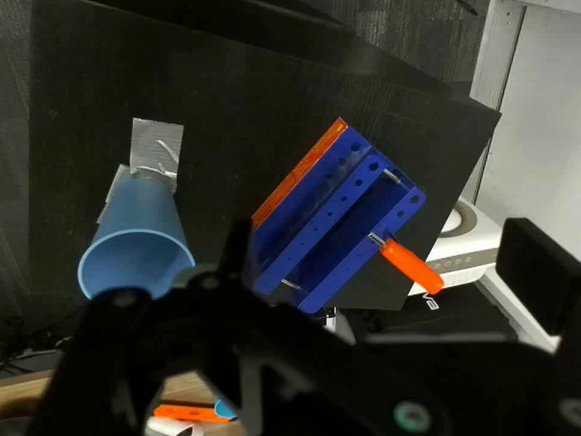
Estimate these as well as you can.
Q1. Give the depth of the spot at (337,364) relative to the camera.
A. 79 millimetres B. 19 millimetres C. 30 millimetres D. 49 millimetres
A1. A

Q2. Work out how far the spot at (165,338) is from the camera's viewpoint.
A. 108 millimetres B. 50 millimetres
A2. A

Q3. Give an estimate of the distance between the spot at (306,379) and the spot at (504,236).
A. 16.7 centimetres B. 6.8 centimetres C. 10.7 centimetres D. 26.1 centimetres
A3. C

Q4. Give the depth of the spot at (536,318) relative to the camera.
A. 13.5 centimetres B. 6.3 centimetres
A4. A

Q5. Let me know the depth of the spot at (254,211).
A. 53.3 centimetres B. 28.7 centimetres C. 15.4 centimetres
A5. A

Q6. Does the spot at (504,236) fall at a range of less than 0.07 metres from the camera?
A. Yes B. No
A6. B

